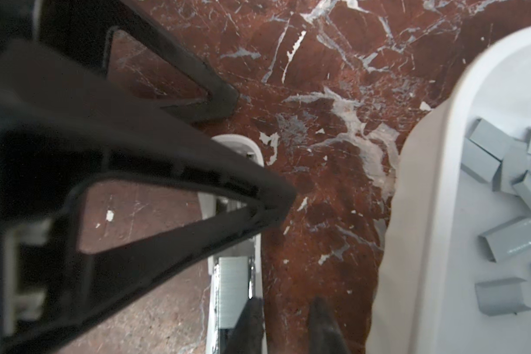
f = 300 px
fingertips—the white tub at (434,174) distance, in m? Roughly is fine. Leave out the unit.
0.06
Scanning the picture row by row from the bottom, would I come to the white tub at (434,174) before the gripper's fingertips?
no
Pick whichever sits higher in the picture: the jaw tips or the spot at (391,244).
the spot at (391,244)
